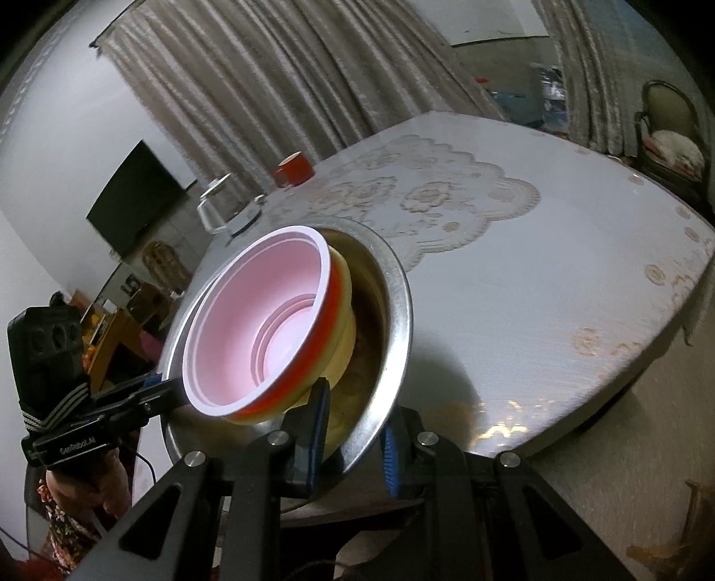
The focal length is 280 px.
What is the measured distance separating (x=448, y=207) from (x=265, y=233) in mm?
454

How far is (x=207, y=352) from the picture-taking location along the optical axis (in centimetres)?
15.8

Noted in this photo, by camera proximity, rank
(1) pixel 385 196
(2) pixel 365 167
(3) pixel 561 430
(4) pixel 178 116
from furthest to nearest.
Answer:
(4) pixel 178 116 > (2) pixel 365 167 > (1) pixel 385 196 > (3) pixel 561 430

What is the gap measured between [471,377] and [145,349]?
10.186 ft

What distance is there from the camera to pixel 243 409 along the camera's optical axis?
10.5 cm

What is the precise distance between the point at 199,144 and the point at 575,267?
2.207m

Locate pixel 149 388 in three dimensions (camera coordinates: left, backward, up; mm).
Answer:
(131, -138, -49)

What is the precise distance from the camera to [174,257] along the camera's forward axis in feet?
6.761

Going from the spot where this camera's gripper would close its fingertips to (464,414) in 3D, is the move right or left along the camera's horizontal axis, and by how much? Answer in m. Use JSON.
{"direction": "right", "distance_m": 0.083}

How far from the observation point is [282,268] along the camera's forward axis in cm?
17.1

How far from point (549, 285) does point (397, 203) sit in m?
0.285

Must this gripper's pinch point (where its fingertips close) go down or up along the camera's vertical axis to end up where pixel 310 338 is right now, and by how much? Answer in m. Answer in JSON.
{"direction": "up", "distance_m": 0.026}

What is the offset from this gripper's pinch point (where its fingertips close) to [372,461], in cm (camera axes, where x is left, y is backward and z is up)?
(-1.6, -6.3, -8.0)

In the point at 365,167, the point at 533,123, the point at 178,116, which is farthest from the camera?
the point at 533,123

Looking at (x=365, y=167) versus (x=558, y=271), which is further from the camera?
(x=365, y=167)

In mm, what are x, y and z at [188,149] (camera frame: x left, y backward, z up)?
(1209, -1504, 1208)

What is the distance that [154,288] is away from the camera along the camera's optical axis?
2.183 meters

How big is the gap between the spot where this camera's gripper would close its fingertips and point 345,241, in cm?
8.1

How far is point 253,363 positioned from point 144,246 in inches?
103.72

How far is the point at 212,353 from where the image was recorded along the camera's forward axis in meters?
0.161

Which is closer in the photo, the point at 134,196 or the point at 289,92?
the point at 289,92

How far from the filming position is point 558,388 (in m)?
0.154

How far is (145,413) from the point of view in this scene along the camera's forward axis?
128 millimetres

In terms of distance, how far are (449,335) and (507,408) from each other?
0.085 metres

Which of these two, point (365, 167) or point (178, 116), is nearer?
point (365, 167)

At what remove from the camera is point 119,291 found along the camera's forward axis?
210.0 cm

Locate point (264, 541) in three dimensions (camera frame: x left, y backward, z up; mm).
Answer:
(18, -41, -49)
